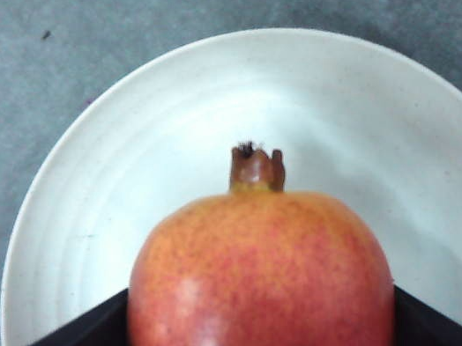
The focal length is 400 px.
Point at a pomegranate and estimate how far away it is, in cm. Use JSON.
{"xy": [261, 307], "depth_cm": 8.6}
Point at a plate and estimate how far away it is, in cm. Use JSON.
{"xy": [372, 131], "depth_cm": 16.7}
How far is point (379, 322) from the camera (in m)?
0.097
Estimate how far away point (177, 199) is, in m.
0.175
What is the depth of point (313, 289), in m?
0.089
